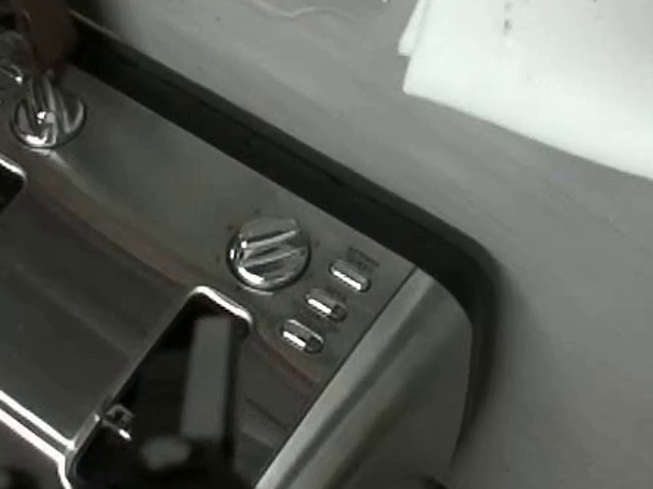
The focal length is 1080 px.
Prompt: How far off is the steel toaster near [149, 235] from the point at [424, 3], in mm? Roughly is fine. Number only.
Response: 149

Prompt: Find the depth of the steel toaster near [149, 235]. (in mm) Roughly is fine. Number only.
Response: 438

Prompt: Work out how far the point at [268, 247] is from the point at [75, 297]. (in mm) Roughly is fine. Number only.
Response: 80

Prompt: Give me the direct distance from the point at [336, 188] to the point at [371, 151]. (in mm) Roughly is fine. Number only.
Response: 22

